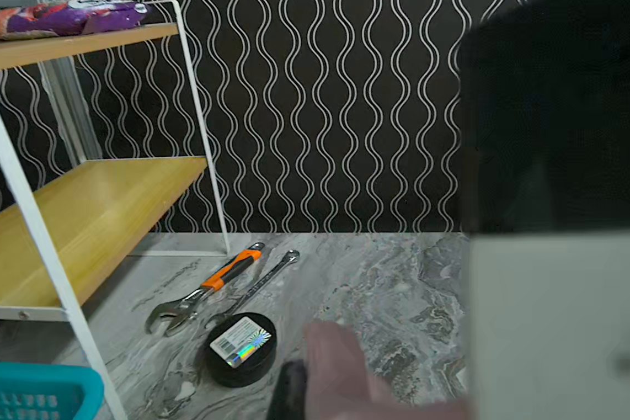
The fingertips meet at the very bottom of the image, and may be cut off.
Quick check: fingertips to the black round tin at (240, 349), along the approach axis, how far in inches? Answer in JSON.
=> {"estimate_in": 8.9}
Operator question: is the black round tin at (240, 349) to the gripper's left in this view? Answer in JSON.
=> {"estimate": true}
